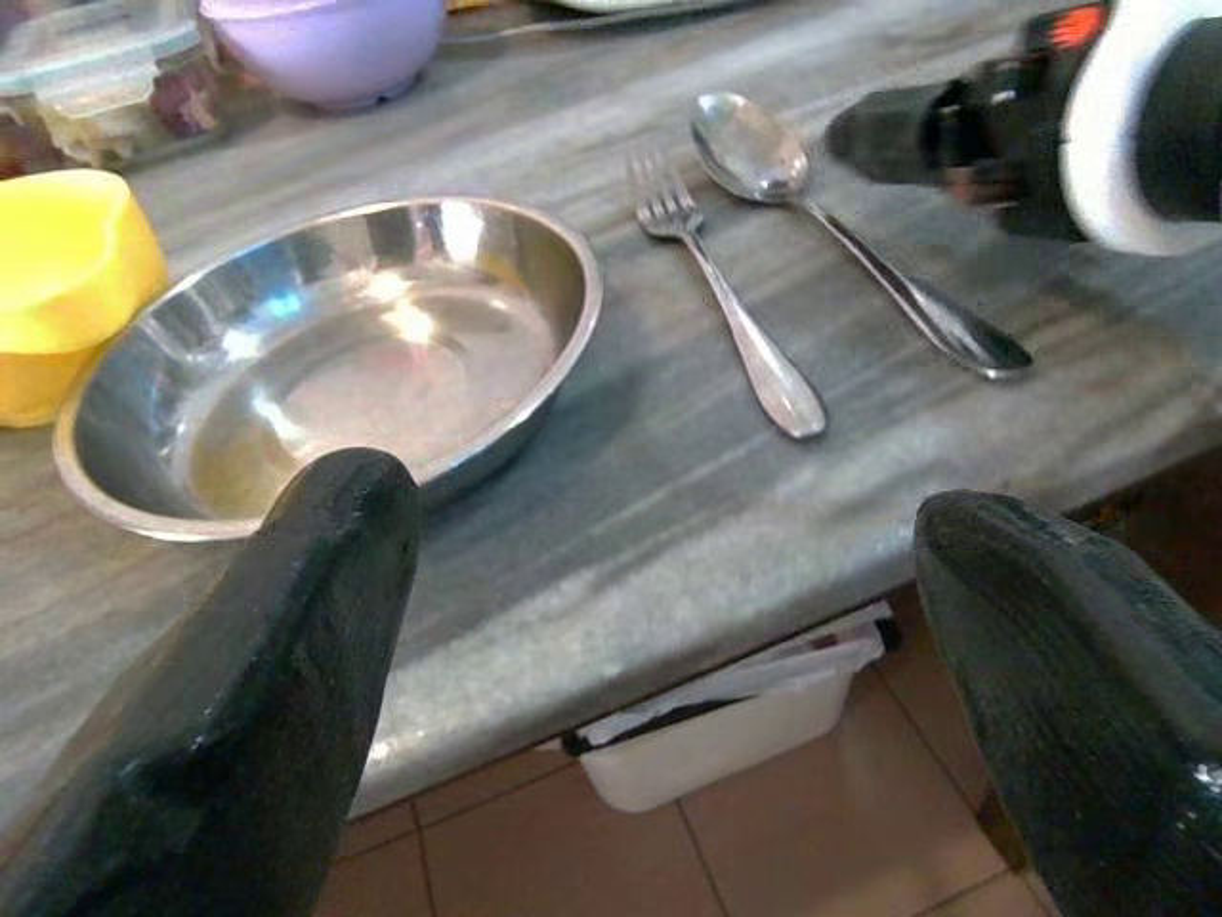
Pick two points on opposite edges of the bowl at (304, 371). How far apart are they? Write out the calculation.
Real size ≈ 15.6 cm
Edge pixels: (62, 413), (595, 321)
Size in the image = √((595 - 62)² + (413 - 321)²) = 541 px
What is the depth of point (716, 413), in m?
0.23
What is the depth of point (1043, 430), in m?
0.21
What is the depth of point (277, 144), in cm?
44.1
